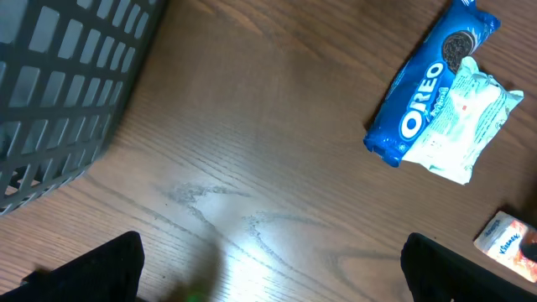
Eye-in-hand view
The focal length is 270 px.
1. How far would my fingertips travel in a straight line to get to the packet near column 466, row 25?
Looks like 32.4 cm.
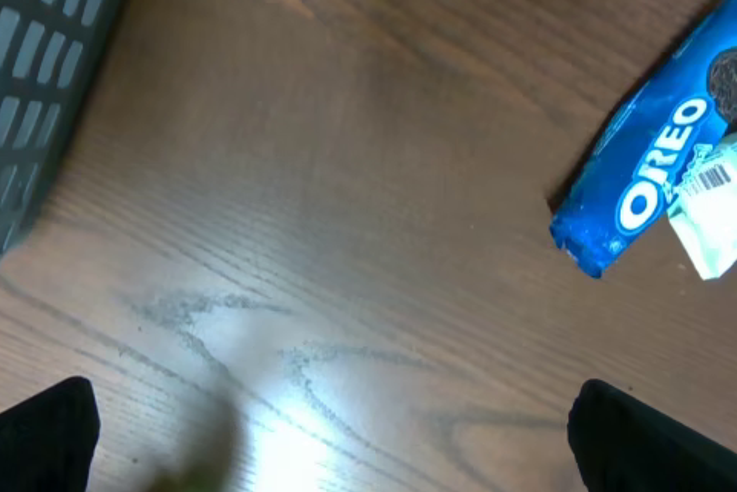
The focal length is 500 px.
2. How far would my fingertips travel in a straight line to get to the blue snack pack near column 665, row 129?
Looks like 29.8 cm.
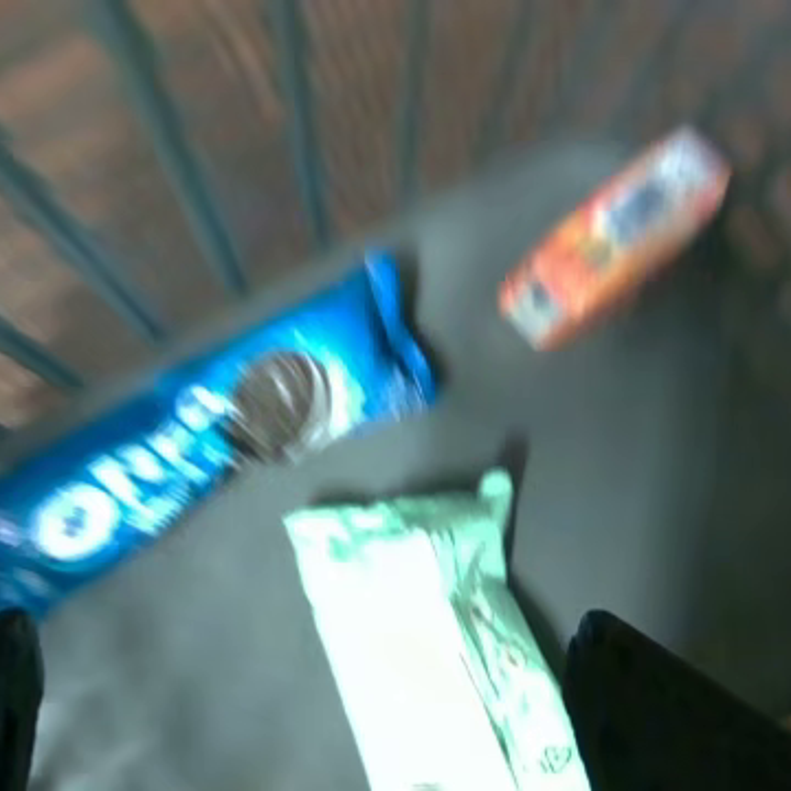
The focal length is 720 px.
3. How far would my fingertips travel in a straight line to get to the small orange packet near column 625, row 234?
Looks like 21.0 cm.
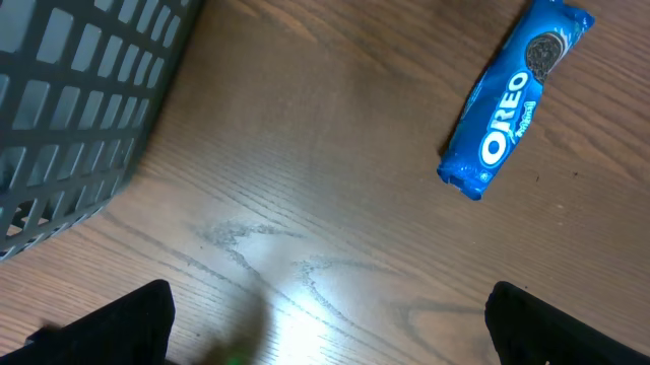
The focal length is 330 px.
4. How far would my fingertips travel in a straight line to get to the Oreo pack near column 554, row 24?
Looks like 32.3 cm.
